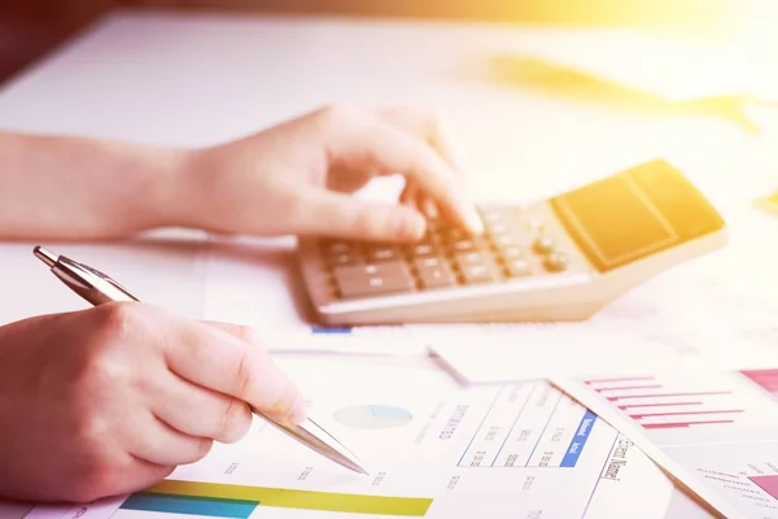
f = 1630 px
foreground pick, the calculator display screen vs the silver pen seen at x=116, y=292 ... the silver pen
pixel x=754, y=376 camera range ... 62.0 cm
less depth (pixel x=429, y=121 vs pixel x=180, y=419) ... pixel x=180, y=419
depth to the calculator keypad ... 68.7 cm
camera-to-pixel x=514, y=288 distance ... 66.3 cm
